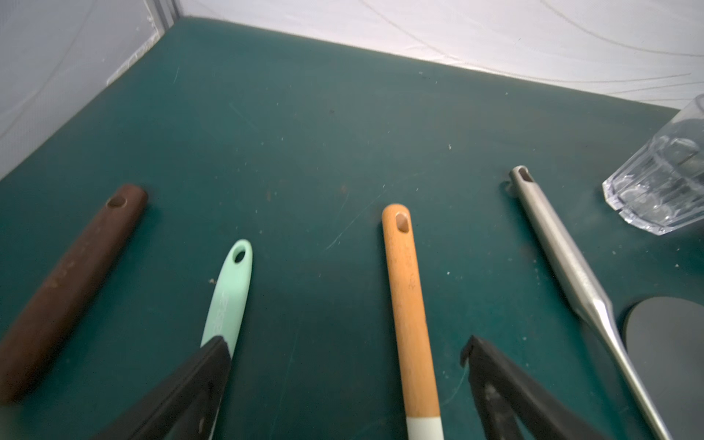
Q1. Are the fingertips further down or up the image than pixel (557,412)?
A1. Up.

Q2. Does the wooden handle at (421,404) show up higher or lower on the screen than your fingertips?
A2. Lower.

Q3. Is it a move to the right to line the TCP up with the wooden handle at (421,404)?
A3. Yes.

